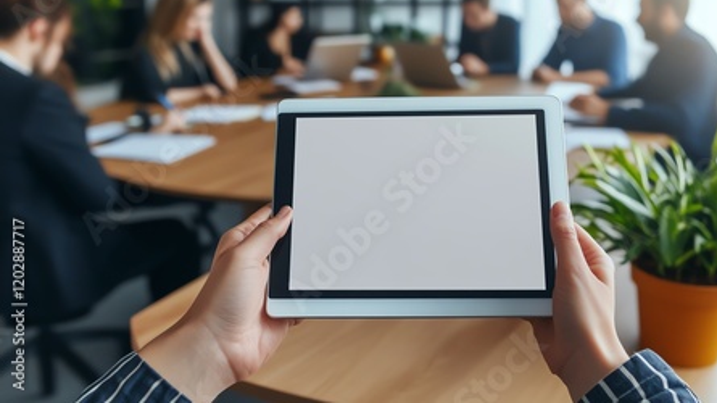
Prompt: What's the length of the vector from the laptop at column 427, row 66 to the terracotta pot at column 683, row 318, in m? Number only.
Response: 2.0

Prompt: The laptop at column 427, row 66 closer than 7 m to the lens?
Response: Yes

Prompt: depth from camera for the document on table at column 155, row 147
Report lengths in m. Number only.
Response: 2.3

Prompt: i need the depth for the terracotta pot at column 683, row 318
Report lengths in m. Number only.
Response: 1.4

